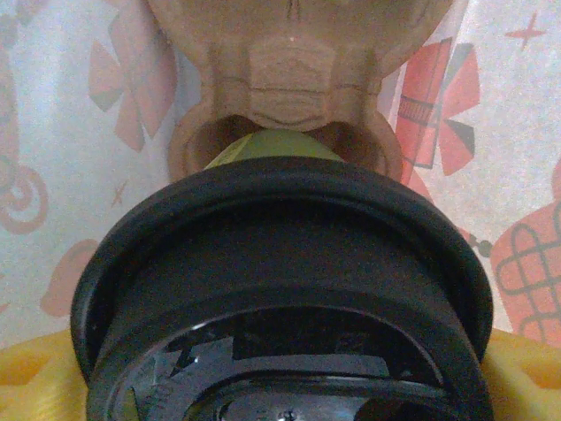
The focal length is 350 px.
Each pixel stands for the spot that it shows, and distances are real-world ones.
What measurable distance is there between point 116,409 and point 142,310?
1.9 cm

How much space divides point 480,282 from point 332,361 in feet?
0.11

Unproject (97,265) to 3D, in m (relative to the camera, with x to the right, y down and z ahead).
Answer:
(-0.034, 0.010, 0.063)

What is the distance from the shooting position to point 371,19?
4.37 inches

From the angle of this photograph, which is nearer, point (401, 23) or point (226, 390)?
point (226, 390)

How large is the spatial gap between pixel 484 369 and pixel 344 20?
4.11 inches

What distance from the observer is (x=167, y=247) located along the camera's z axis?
65 mm

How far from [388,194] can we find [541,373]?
0.04 meters

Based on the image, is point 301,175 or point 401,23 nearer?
point 301,175

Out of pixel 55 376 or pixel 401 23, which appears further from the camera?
pixel 401 23

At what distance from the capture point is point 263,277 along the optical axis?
52 mm

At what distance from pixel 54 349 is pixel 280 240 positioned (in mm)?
54

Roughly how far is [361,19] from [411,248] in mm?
82

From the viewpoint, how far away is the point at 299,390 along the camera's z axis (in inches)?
2.37

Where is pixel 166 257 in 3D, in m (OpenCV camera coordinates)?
(-0.021, 0.009, 0.063)

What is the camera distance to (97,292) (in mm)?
65

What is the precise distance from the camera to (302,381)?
0.06 metres

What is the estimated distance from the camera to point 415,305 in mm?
53

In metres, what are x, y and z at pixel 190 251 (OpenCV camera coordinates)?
(-0.016, 0.007, 0.061)

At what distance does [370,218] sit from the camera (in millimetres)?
64

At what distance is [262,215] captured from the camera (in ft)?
0.20
